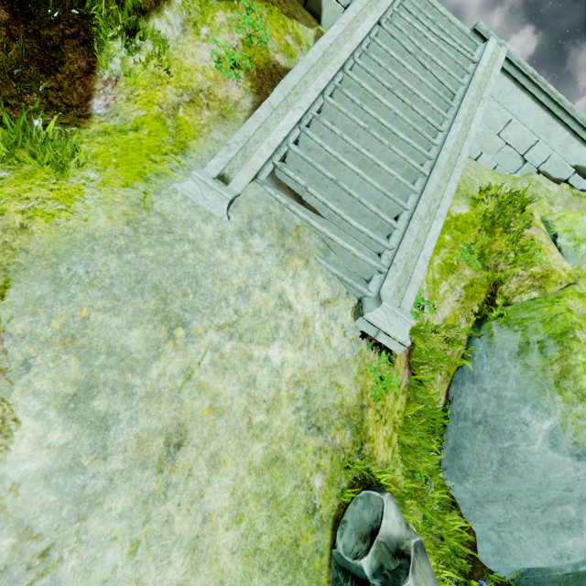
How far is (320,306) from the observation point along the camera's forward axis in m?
3.49

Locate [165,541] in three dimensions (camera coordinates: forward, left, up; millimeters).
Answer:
(2104, 917, -1785)

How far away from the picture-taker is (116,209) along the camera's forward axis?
2.65 metres

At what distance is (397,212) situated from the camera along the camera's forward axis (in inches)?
176

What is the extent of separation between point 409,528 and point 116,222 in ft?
13.1

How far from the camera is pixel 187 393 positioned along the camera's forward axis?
95.7 inches

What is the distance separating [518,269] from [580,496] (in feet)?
10.9

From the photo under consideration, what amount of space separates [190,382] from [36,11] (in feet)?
13.3

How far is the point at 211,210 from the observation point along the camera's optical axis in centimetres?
314

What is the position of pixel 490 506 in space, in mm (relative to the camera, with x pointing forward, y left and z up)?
(4418, -2975, -3224)

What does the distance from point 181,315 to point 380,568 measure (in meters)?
2.76

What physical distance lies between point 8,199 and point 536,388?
6.28 m

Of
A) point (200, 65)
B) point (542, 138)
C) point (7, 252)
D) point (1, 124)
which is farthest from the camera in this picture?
point (542, 138)

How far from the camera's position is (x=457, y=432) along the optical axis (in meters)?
4.72

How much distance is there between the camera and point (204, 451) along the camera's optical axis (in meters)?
2.39

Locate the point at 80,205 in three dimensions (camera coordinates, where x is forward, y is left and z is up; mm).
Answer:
(2480, 1802, 740)

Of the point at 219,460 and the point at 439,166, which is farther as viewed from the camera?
the point at 439,166

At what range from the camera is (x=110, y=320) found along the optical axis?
7.55 feet

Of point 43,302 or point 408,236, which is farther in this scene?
point 408,236

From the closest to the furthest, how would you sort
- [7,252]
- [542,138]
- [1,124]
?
[7,252] < [1,124] < [542,138]

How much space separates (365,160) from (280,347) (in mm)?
3200

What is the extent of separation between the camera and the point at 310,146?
4.25 meters

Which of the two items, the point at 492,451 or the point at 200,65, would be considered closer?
the point at 200,65
